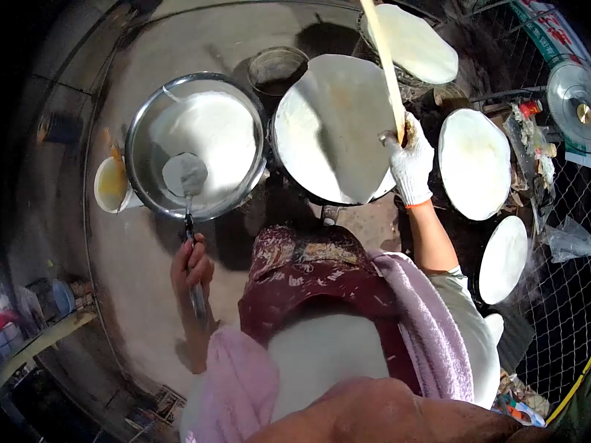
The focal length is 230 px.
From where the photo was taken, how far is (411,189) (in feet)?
1.063

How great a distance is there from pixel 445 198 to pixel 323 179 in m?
0.417

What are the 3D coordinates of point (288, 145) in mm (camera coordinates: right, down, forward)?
(-18, -198, 567)

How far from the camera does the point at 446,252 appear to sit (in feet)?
1.116

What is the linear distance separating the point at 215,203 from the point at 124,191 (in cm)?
43.2

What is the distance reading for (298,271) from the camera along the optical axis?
0.394 m

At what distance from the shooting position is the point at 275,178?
4.500 feet

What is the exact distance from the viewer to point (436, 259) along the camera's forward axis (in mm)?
345

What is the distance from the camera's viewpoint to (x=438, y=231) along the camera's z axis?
1.115 feet

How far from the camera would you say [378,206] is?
4.534ft

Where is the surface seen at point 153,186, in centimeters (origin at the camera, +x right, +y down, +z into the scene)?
(-53.2, -14.1, 73.1)

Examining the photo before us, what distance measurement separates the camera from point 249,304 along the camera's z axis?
0.328 meters

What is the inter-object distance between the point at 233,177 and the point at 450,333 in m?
0.748

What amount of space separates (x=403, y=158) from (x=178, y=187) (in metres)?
0.422

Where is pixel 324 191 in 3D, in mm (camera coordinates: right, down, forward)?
(75, -78, 584)

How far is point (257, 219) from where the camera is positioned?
132.8cm
